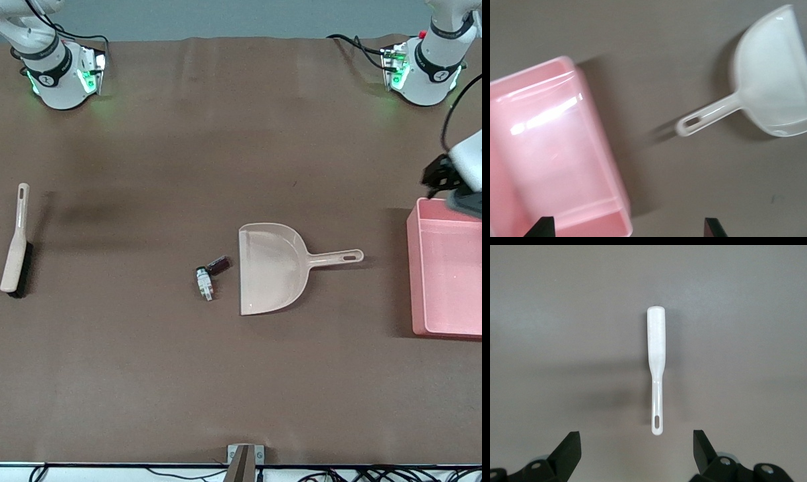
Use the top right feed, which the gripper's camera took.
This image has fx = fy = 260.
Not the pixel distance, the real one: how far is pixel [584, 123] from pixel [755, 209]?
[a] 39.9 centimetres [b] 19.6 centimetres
a
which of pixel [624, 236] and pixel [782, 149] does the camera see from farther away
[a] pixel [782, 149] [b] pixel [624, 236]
a
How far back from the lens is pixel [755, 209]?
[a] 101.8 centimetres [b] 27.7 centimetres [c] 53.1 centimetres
c
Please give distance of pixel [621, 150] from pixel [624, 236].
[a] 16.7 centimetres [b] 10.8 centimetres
a
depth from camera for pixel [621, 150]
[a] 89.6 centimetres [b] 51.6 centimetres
b
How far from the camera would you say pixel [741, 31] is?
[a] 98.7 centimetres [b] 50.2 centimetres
b
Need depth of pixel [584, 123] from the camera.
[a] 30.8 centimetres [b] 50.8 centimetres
b
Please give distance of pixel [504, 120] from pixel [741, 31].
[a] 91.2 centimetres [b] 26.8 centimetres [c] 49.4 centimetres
c
